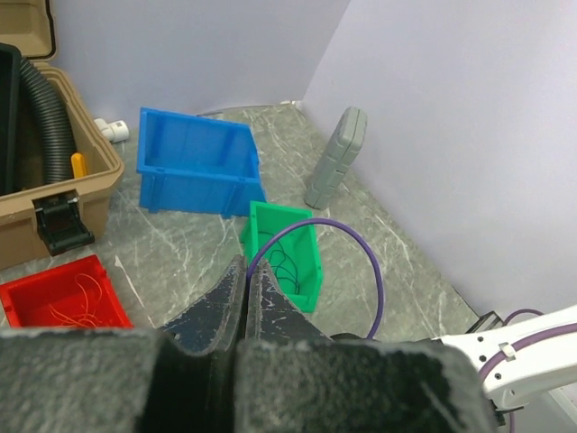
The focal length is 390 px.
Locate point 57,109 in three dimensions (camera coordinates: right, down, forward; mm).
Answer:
(-332, -154, 540)

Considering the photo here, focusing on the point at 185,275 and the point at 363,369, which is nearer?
the point at 363,369

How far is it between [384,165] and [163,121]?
20.82 inches

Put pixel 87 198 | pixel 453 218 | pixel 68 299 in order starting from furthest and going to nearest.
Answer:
1. pixel 453 218
2. pixel 68 299
3. pixel 87 198

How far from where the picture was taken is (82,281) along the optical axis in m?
0.527

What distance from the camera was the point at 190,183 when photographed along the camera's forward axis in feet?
2.132

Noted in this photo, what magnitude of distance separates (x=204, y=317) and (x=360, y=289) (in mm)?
708

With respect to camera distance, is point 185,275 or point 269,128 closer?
point 185,275

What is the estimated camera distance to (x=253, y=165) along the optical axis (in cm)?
77.7

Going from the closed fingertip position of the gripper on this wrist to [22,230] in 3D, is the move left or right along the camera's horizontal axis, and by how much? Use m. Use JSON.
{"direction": "left", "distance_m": 0.328}

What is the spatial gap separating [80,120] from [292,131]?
21.84 inches

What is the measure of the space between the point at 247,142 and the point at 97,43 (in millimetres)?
312

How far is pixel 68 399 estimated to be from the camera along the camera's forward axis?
1.17 inches

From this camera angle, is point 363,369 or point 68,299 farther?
point 68,299

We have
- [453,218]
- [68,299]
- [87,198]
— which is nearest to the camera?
[87,198]

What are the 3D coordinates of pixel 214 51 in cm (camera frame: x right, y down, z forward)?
(-15.2, -33.5, 78.5)

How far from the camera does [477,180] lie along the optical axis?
80.4 centimetres

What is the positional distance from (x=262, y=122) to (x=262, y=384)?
97.4cm

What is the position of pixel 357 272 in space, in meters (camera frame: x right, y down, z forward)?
(0.137, 0.113, 0.790)

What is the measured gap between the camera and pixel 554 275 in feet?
2.462

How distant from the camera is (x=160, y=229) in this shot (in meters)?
0.675

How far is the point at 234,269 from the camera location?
12.6 centimetres

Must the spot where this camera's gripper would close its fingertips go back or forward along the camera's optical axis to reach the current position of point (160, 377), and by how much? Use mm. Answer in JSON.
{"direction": "back", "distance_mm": 111}

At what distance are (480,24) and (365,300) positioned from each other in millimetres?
547

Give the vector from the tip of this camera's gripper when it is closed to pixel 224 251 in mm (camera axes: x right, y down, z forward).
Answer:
(-103, 44, 550)

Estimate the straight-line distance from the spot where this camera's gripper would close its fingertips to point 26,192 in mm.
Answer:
405

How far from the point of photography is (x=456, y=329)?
799 millimetres
